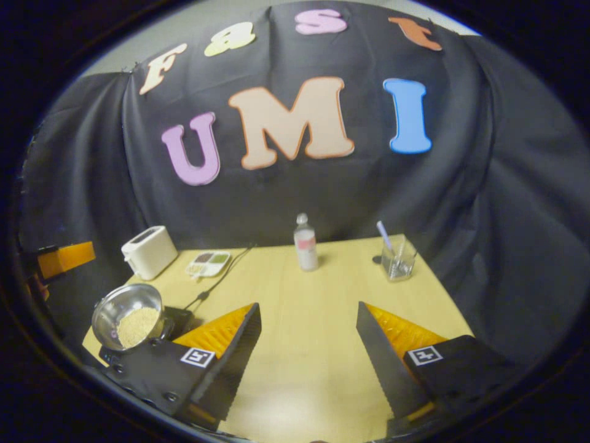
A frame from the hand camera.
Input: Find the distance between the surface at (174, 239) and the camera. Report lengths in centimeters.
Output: 81.4
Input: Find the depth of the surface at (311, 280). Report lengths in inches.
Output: 21.8
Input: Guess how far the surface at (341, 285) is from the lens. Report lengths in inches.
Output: 20.1
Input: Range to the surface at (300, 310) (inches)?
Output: 17.6
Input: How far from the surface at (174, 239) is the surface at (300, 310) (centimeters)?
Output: 70.9
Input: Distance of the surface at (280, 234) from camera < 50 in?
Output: Yes.
